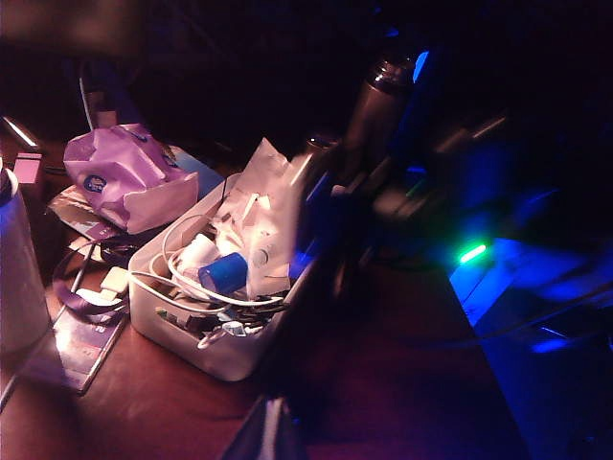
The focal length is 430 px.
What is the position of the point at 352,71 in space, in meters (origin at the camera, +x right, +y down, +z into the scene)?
(0.084, -0.351, 0.956)

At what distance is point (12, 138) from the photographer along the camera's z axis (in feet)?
1.98

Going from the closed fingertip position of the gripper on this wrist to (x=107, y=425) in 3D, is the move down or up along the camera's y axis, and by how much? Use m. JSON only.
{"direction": "down", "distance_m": 0.134}

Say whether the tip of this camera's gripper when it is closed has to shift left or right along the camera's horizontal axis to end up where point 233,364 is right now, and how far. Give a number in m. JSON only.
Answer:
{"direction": "left", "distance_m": 0.070}

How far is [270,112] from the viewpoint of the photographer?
844 millimetres

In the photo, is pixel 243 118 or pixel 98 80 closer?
pixel 98 80

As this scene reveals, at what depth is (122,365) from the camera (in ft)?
1.41

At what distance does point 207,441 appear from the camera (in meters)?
0.40

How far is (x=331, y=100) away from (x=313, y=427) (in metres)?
0.71

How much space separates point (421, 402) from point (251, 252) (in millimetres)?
251

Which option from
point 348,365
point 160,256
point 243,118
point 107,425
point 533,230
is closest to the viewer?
point 533,230

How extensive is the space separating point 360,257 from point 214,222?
0.622ft

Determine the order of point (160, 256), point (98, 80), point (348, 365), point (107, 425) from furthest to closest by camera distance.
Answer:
point (98, 80) > point (348, 365) > point (160, 256) > point (107, 425)

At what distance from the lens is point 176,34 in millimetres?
843

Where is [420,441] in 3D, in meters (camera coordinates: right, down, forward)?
(0.108, 0.216, 0.450)

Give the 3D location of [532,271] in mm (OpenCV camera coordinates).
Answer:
(153, 29, 308)

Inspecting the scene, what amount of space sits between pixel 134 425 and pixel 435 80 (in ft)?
2.91

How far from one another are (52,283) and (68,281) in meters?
0.01

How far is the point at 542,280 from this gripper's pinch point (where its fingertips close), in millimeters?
270

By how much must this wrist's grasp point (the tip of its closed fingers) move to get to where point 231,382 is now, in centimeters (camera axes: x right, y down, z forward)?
(-7.5, 11.6, 34.8)

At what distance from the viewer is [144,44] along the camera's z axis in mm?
564

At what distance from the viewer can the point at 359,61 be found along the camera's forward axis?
94.3 centimetres

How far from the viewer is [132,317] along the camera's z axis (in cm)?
44.6

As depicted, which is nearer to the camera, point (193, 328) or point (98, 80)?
point (193, 328)

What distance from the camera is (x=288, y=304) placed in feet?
1.35

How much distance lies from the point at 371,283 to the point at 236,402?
245 millimetres

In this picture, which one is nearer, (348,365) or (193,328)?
(193,328)
